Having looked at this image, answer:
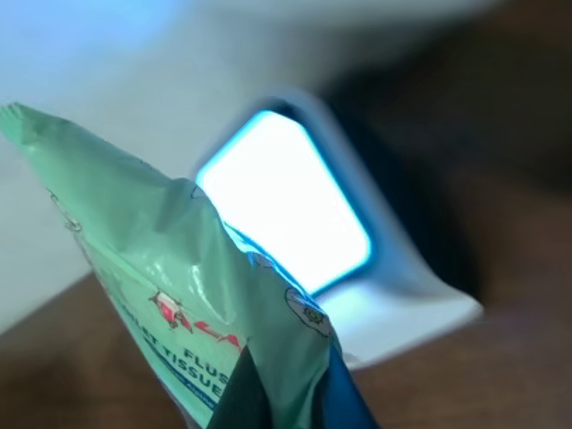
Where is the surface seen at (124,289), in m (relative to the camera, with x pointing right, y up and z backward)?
(-0.038, -0.018, -0.108)

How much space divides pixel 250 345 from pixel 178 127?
0.756 ft

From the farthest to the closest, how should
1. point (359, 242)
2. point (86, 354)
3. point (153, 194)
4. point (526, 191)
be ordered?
point (86, 354)
point (526, 191)
point (359, 242)
point (153, 194)

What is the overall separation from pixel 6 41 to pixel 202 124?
0.378 ft

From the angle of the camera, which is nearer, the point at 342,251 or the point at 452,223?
the point at 342,251

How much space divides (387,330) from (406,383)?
45 mm

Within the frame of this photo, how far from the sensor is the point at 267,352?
80 mm

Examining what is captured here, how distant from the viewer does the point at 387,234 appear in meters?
0.177

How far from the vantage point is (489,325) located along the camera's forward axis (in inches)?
8.16

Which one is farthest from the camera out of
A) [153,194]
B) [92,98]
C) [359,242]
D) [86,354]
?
[86,354]

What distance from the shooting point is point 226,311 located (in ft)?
0.300

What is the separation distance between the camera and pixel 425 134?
24.6cm

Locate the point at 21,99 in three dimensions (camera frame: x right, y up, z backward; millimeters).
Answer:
(-143, 62, -244)

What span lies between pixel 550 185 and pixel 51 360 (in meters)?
0.529

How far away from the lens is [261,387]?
75 millimetres

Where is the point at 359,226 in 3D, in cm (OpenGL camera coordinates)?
(2.9, -0.5, -18.2)

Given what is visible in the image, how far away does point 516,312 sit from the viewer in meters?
0.201

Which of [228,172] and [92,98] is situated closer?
[228,172]

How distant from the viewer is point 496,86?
224 mm

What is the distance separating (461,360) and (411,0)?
177 mm

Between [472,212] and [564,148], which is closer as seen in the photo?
[564,148]

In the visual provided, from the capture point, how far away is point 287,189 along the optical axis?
0.656 feet

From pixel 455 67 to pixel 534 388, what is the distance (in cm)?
16.0
